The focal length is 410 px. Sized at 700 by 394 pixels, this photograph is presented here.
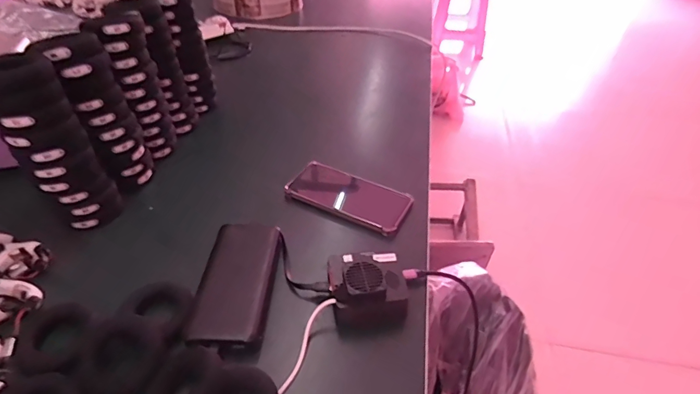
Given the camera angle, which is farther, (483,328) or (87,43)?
(483,328)

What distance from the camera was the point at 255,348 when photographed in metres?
0.41

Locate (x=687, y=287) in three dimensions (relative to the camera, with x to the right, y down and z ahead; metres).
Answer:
(1.357, 0.363, 1.664)

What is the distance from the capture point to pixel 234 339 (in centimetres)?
39.5

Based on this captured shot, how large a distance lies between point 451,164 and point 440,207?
395 millimetres

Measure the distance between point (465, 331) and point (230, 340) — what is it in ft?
2.45

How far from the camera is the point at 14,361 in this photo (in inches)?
15.16

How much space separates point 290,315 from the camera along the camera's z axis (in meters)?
0.45

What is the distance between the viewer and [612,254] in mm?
1819

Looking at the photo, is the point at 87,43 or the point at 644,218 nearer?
the point at 87,43

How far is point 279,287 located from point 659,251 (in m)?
1.86

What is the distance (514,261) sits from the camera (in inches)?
76.86

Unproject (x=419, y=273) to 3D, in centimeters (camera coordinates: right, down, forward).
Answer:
(8.0, 8.9, 48.1)

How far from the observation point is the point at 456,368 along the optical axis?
3.201ft

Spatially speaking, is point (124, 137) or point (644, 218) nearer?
point (124, 137)

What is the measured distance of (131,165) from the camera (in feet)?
1.84

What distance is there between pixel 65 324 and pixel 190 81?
0.43 meters

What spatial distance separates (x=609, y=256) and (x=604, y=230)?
113 mm

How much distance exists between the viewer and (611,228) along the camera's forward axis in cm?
182.0

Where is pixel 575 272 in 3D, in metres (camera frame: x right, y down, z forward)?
(1.017, 0.342, 1.870)

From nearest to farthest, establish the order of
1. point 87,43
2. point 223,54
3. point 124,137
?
point 87,43 < point 124,137 < point 223,54

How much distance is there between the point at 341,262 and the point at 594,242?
69.88 inches

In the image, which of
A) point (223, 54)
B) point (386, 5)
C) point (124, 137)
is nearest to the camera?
point (124, 137)
